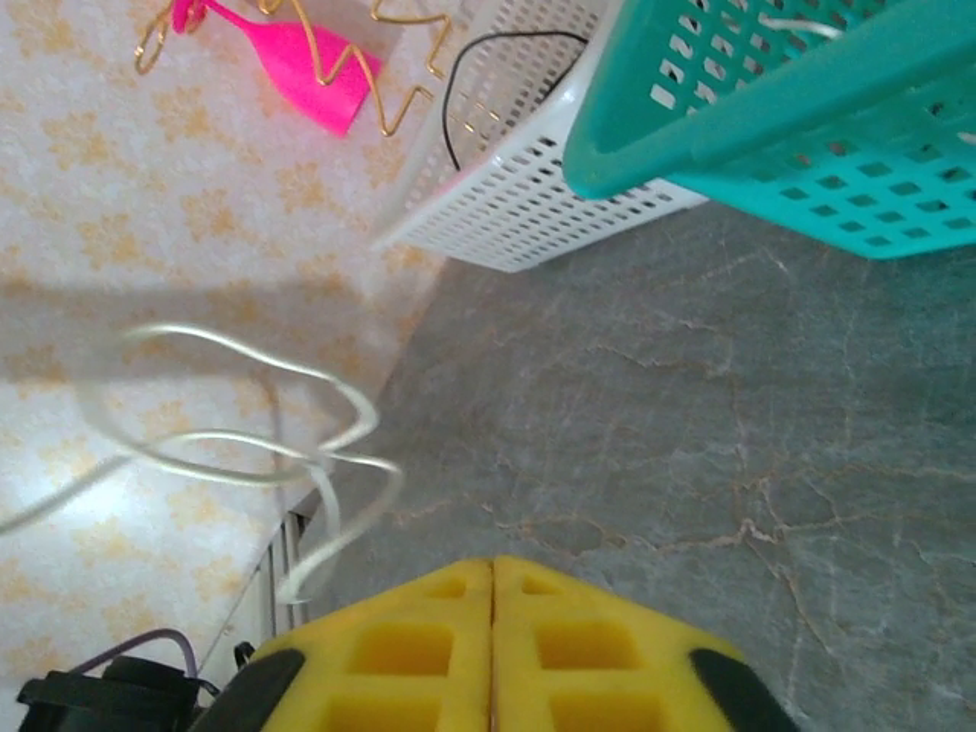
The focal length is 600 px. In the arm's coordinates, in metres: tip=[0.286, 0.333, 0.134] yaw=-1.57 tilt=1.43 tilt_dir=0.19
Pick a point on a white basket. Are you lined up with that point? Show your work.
White basket: pixel (519, 214)
Going straight down, the gripper lands: below the picture
Error right in the picture ≈ -0.037 m
Error up in the picture ≈ 0.248 m
Picture right, in the arm's axes = (cos(yaw), sin(yaw)) = (cos(-1.57), sin(-1.57)) = (0.001, -1.000)
Picture up, in the arm's axes = (-sin(yaw), cos(yaw)) = (1.000, 0.001)
Move = error right · picture right + error up · picture up = -0.037 · (0.001, -1.000) + 0.248 · (1.000, 0.001) = (0.248, 0.037) m
New position = tip + move = (0.286, 0.333) + (0.248, 0.037) = (0.534, 0.370) m
Distance to move = √(0.248² + 0.037²) = 0.251 m
Lined up (within 0.02 m)? 0.251 ≥ 0.02, so no
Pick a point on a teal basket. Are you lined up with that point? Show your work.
Teal basket: pixel (763, 138)
Going straight down, the gripper lands: below the picture
Error right in the picture ≈ 0.069 m
Error up in the picture ≈ 0.068 m
Picture right, in the arm's axes = (cos(yaw), sin(yaw)) = (cos(-1.57), sin(-1.57)) = (0.001, -1.000)
Picture up, in the arm's axes = (-sin(yaw), cos(yaw)) = (1.000, 0.001)
Move = error right · picture right + error up · picture up = 0.069 · (0.001, -1.000) + 0.068 · (1.000, 0.001) = (0.068, -0.069) m
New position = tip + move = (0.286, 0.333) + (0.068, -0.069) = (0.354, 0.264) m
Distance to move = √(0.068² + (-0.069)²) = 0.097 m
Lined up (within 0.02 m)? 0.097 ≥ 0.02, so no
